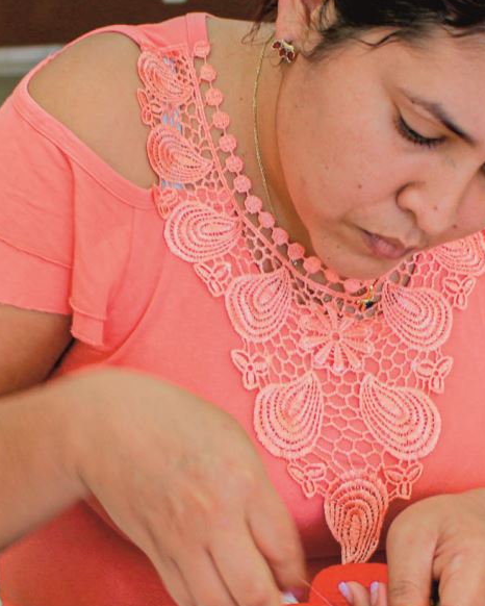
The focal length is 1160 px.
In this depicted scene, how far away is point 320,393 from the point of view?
1.08 metres

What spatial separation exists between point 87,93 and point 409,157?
0.34 metres

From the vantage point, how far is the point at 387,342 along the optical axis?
1.11 meters

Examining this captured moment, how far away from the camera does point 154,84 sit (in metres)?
1.10

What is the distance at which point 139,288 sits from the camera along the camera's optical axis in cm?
107

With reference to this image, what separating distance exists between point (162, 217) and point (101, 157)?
77 mm

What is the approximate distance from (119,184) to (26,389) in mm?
204

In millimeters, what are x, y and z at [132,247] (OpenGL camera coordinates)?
(-100, 51, -1062)

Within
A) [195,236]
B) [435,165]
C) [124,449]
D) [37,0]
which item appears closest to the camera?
[124,449]

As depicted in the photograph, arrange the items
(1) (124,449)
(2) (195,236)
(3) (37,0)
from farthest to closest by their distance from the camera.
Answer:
(3) (37,0)
(2) (195,236)
(1) (124,449)

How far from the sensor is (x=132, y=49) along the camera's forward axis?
1114mm

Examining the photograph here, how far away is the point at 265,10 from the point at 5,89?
5511 mm

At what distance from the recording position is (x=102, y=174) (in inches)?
41.1

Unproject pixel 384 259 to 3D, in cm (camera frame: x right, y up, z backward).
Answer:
(12, 4, -98)

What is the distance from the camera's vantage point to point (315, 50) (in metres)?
0.94

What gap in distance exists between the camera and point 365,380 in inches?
42.9

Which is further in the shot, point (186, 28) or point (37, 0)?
point (37, 0)

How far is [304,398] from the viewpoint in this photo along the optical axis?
1072 millimetres

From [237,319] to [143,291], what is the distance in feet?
0.30

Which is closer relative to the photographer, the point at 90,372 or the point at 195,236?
the point at 90,372

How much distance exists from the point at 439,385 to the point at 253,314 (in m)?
0.19

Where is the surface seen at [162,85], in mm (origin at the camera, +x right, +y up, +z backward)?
(-75, 206, -1106)

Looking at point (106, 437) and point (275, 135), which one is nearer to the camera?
point (106, 437)
